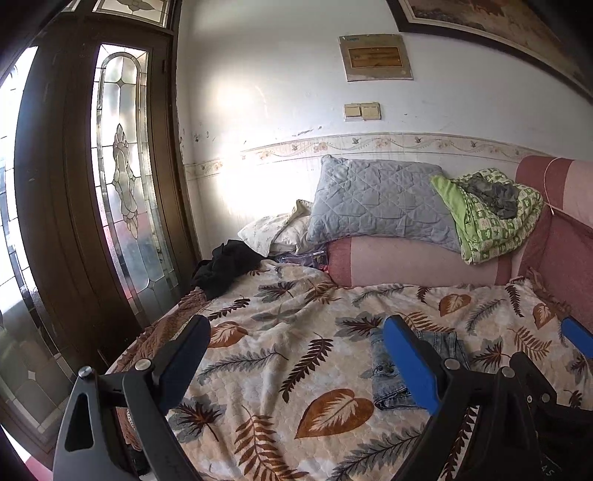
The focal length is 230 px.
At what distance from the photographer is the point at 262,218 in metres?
1.014

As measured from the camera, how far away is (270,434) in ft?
1.038

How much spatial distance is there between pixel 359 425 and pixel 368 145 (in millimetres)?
1043

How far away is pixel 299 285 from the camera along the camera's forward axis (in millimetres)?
825

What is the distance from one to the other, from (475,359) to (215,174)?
145.2cm

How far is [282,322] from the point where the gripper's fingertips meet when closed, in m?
0.508

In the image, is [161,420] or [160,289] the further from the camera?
[160,289]

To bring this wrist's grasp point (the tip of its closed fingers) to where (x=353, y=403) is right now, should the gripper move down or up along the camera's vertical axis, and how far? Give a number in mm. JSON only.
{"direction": "down", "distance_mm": 259}

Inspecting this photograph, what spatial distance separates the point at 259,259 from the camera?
970 mm

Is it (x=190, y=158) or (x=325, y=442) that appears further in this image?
(x=190, y=158)

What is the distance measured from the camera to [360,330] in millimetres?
588

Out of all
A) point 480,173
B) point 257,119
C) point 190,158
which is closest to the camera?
point 480,173

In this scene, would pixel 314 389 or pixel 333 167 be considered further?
pixel 333 167

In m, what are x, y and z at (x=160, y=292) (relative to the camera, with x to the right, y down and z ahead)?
(-0.751, 0.213, 1.090)

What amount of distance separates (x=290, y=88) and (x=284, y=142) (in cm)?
30.2

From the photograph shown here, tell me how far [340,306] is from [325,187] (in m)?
0.473

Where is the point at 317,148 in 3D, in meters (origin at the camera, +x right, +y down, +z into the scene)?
(0.107, -0.510, 1.011)

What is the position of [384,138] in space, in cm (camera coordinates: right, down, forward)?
(40.7, -53.2, 89.2)

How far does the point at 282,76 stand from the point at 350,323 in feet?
3.883

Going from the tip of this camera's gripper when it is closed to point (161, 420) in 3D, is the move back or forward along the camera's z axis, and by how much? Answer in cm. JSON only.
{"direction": "back", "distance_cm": 8.6}

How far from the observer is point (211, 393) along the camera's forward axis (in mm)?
409

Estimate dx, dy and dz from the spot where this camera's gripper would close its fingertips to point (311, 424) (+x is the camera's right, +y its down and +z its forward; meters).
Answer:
(0.029, 0.278, 0.202)

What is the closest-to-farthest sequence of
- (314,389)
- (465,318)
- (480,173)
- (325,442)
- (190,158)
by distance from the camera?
(325,442)
(314,389)
(465,318)
(480,173)
(190,158)

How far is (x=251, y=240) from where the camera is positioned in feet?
3.140

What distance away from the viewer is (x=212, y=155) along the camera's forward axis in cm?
120.1

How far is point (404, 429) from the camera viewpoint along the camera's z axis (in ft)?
0.919
